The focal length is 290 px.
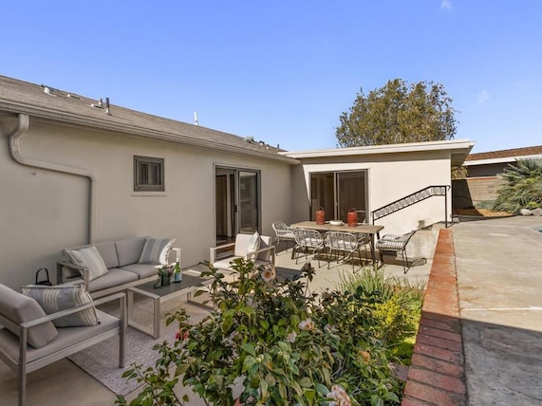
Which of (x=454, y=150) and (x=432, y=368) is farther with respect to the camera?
(x=454, y=150)

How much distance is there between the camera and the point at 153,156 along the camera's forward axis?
6.17m

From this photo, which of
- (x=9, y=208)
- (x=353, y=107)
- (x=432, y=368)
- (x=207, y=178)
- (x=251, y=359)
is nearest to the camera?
(x=251, y=359)

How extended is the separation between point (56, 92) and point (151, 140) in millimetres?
2769

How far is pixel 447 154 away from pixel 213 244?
23.2 feet

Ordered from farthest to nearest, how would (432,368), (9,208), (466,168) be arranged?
1. (466,168)
2. (9,208)
3. (432,368)

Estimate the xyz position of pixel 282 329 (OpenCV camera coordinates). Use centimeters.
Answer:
(6, 65, 149)

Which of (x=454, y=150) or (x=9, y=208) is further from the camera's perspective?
(x=454, y=150)

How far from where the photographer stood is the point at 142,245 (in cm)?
554

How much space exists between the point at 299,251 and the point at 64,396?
7.05 meters

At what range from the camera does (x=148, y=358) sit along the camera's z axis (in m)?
3.25

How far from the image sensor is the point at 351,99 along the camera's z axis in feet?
78.6

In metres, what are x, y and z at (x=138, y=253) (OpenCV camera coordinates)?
(-2.54, 0.97, 5.45)

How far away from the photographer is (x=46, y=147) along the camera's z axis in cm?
455

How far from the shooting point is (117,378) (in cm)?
285

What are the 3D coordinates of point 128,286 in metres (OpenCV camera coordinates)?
(-2.28, 1.35, 4.57)

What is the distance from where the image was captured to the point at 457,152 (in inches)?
346

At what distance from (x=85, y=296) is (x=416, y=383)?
2.92 metres

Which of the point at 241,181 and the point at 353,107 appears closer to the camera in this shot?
the point at 241,181

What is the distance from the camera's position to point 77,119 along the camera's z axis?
4.52 m

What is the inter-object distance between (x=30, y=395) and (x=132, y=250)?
2958 millimetres

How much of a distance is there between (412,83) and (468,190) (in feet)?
32.3

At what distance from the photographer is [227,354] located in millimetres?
1540
